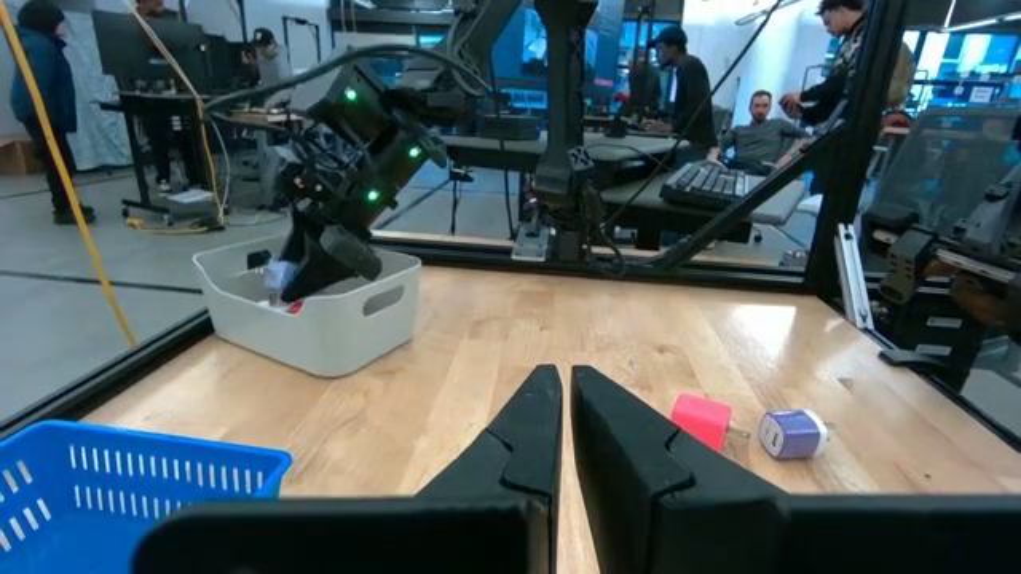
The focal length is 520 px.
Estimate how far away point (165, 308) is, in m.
2.294
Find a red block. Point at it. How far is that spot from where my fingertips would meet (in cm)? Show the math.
Where the fingertips would meet: at (562, 382), depth ≈ 11.0 cm
Red block: at (699, 415), depth ≈ 39.8 cm
Forward = object depth − fingertip depth = 39.8 − 11.0 = 28.8 cm
Right of the fingertips ≈ 13.3 cm
Down from the fingertips ≈ 7.6 cm
Distance = √(forward² + right² + down²) = √(28.8² + 13.3² + 7.6²) = 32.6 cm
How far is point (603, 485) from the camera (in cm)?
7.9
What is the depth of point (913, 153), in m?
1.727
